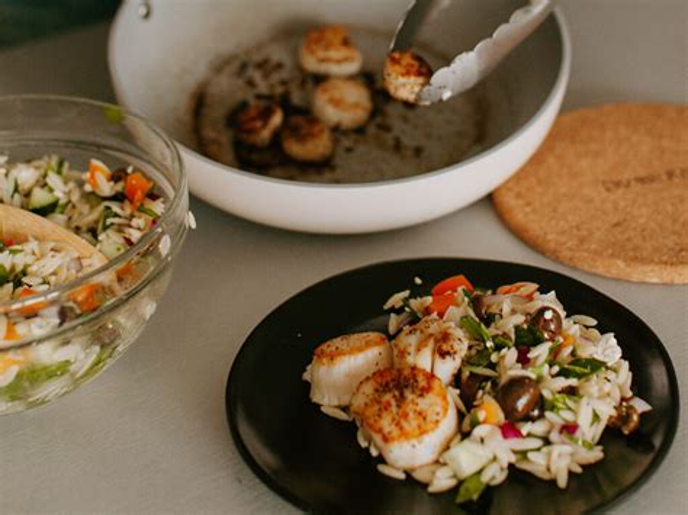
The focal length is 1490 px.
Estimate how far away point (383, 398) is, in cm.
68.9
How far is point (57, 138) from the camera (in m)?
0.86
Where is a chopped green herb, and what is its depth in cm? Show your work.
Pixel: (581, 367)
Edges: (559, 372), (604, 363)
Span in the image = sqrt((604 - 559)^2 + (372 - 363)^2) = 46 px
Physical span ≈ 2.2 cm
Depth = focal length * physical span / span in the image = 1490 * 2.2 / 46 = 71.3 cm
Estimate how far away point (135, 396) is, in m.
0.78
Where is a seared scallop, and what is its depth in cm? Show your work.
Pixel: (405, 415)
Edges: (366, 379), (443, 450)
Span in the image = sqrt((443 - 366)^2 + (450 - 379)^2) = 105 px
Physical span ≈ 4.8 cm
Depth = focal length * physical span / span in the image = 1490 * 4.8 / 105 = 68.1 cm
